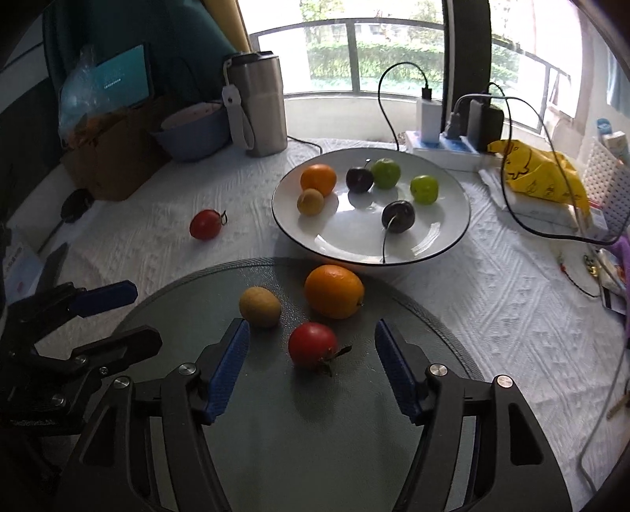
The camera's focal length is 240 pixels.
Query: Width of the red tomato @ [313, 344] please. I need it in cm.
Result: 2.7
